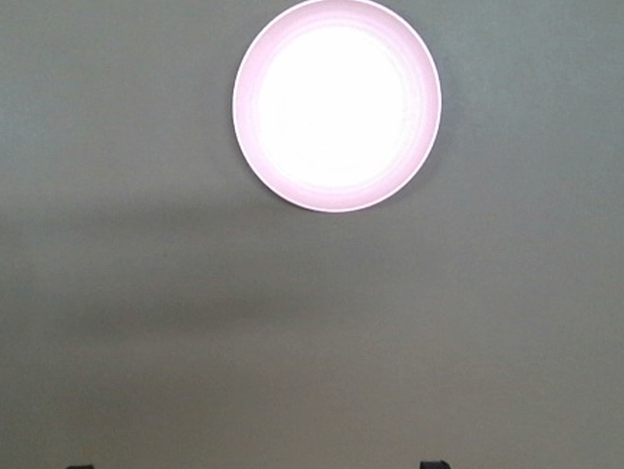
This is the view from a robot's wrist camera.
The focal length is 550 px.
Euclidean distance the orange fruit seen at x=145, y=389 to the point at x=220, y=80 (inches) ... Not in the image.
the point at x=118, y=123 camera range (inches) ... 21.8
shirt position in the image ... Not found.
